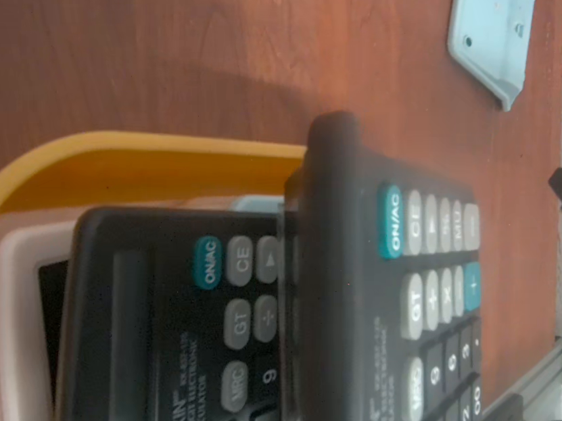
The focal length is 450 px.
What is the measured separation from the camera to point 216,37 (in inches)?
10.31

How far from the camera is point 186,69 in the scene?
250 millimetres

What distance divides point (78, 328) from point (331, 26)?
10.46 inches

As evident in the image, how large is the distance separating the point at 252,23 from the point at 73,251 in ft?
0.65

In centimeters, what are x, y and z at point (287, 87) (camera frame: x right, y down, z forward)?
(0.6, -7.3, 29.6)

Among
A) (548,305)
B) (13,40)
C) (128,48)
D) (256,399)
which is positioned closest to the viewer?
(256,399)

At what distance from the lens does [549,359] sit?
0.65 meters

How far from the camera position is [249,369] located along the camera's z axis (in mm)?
155

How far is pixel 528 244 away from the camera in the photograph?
58.4 centimetres

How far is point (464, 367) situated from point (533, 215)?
51.2 centimetres

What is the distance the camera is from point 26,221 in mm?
145

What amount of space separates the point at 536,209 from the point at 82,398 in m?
0.63

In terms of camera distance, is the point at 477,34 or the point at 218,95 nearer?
the point at 218,95

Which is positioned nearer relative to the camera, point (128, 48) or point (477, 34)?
point (128, 48)

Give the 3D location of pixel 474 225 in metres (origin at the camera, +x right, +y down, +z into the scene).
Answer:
(0.082, 0.006, 0.184)

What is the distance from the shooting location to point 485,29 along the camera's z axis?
441 mm

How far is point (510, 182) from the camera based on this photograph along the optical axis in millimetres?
537

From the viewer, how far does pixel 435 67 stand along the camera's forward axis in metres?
0.41

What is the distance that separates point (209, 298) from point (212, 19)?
171 mm

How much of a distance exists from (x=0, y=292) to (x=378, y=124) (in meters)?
0.29

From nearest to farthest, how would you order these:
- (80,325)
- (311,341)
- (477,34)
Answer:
1. (311,341)
2. (80,325)
3. (477,34)

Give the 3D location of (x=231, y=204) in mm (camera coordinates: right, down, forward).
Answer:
(-17, -2, 167)

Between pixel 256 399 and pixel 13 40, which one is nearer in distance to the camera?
pixel 256 399
